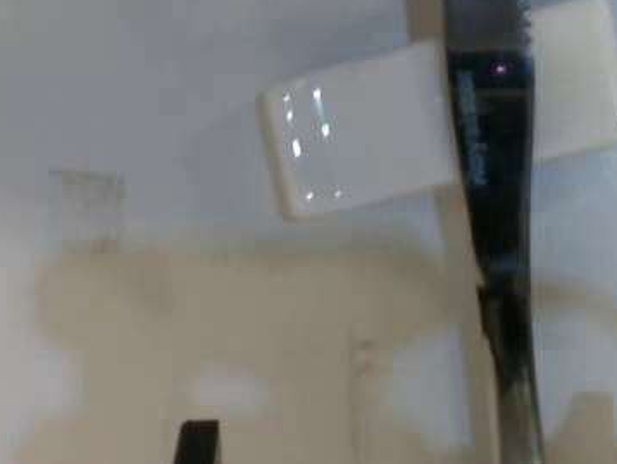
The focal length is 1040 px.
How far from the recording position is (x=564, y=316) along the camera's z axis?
9.42 inches

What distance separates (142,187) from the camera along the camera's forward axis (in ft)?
0.820

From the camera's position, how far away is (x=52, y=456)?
0.256 meters

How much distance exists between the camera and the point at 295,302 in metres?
0.247

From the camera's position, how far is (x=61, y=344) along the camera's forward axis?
25.4cm

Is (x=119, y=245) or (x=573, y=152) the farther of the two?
(x=119, y=245)

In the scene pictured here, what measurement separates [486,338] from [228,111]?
0.080 m

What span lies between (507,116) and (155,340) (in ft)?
0.322

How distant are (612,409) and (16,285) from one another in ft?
0.473

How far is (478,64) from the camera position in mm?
221

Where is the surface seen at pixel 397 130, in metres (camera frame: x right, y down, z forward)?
(0.019, -0.022, 0.227)

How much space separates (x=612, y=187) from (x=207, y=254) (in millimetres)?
93

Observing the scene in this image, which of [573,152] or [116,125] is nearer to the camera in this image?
[573,152]

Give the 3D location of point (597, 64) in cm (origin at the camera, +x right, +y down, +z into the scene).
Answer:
(5.9, -3.4, 22.0)

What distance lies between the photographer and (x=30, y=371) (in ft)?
0.839

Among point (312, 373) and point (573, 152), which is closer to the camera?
point (573, 152)

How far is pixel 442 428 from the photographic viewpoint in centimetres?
24.4

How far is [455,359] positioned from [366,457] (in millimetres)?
32

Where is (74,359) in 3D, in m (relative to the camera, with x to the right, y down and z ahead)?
(-0.058, 0.032, 0.254)

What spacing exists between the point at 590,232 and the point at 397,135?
0.163ft

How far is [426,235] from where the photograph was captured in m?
0.242
